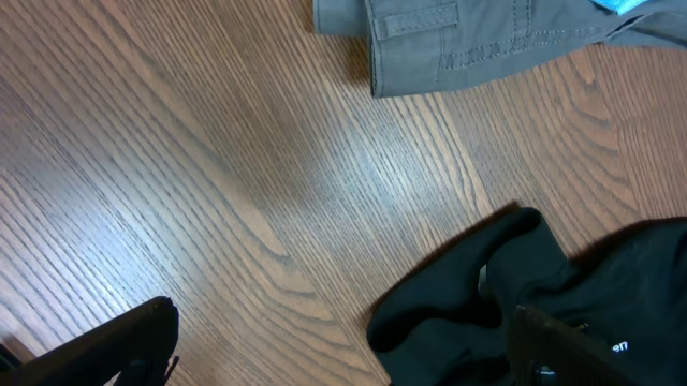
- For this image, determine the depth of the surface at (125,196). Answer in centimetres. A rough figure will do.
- ~24cm
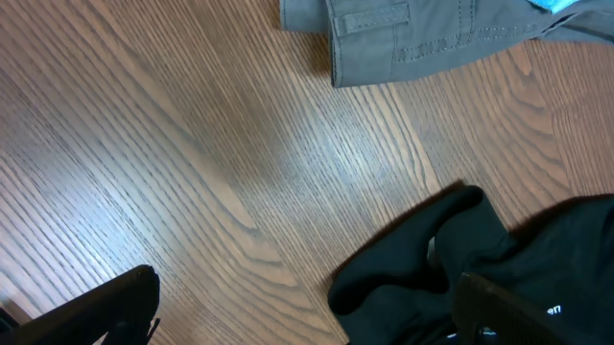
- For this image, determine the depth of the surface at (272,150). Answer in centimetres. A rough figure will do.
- ~26cm
